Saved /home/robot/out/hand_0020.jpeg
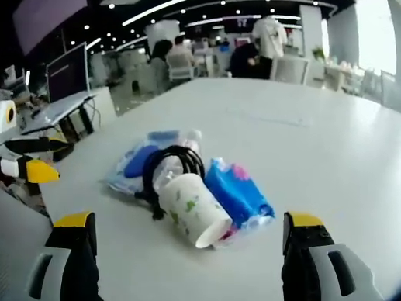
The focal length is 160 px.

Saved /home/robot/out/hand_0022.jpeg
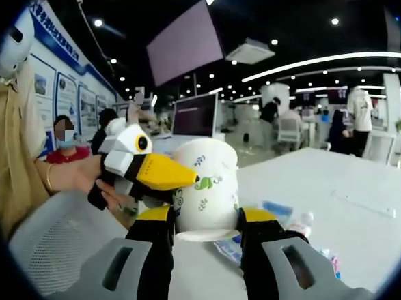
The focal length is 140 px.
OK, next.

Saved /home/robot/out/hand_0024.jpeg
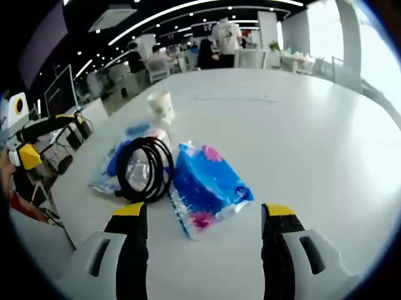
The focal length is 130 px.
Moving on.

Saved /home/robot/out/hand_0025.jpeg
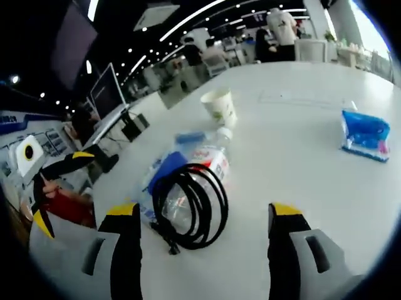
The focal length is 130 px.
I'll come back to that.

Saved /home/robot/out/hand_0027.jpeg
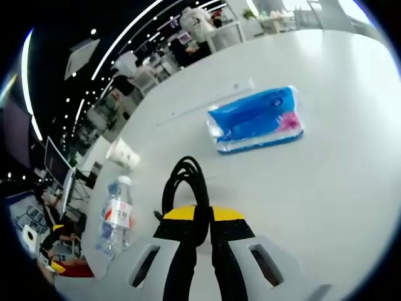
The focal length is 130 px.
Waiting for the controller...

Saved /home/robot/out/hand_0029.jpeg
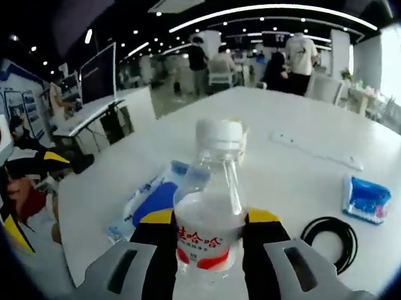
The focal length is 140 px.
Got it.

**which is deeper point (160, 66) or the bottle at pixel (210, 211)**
point (160, 66)

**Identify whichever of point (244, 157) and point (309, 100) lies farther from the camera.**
point (309, 100)

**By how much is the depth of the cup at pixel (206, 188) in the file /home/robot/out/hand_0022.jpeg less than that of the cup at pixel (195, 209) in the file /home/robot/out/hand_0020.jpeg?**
6.9 cm

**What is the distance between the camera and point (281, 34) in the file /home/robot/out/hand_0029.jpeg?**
176.2 cm

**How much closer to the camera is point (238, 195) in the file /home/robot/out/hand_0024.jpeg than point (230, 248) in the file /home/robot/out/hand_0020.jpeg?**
2.9 cm

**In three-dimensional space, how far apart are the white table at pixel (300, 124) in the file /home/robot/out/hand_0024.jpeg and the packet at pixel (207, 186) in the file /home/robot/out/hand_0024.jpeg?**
28.4 cm

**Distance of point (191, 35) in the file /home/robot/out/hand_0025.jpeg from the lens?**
351.8 cm

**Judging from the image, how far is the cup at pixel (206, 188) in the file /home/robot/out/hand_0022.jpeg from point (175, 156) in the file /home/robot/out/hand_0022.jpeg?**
4.9 cm

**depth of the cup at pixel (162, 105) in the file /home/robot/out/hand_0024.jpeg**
33.1 cm

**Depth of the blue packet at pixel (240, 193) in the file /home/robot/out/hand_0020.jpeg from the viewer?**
22.5 cm

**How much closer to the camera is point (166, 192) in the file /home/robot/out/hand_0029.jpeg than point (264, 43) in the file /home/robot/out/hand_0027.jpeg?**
17.6 cm

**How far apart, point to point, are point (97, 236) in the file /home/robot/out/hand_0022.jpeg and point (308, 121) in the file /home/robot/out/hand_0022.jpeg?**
377.8 cm

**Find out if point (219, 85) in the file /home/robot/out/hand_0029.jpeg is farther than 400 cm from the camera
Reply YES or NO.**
NO

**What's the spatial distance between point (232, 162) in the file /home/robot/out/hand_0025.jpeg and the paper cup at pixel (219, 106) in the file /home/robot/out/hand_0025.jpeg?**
11.5 cm

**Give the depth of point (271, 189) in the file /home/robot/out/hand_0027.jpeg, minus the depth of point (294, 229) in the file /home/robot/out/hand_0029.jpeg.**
-2.7 cm

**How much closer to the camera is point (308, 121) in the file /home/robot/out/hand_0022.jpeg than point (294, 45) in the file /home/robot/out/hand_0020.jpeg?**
124.3 cm

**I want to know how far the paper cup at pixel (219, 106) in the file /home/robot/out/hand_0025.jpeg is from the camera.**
25.8 cm

